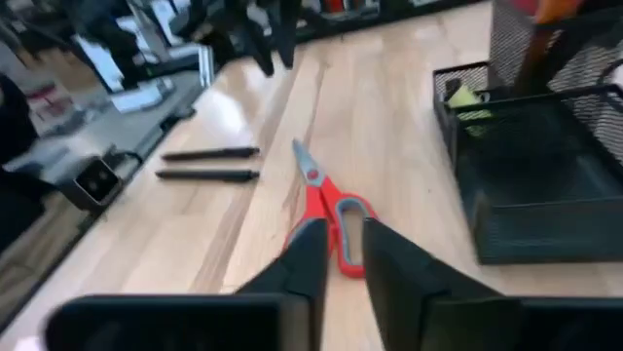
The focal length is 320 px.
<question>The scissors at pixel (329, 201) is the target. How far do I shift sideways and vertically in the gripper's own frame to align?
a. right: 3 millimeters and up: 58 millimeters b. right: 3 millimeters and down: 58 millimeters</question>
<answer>b</answer>
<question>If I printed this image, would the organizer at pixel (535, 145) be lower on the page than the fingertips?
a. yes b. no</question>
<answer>b</answer>
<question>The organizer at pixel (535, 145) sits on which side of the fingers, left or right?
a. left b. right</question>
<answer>b</answer>
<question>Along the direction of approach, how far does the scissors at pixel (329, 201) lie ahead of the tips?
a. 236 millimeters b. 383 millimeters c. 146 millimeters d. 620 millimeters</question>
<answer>c</answer>
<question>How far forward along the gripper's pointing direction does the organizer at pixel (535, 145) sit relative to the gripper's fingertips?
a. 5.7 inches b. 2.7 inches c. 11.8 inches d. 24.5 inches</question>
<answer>a</answer>
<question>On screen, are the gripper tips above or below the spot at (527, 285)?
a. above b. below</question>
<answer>a</answer>
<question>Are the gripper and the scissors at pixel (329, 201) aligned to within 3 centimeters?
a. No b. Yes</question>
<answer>a</answer>
